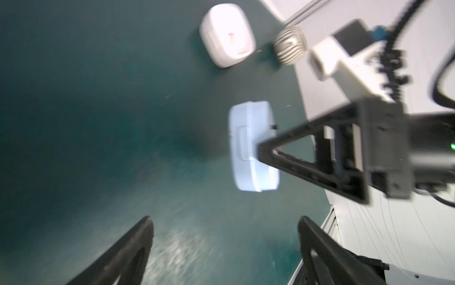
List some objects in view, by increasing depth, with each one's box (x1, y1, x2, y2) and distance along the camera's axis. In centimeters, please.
white plastic container: [229, 101, 279, 192], 15.0 cm
white plastic container: [200, 3, 256, 68], 27.1 cm

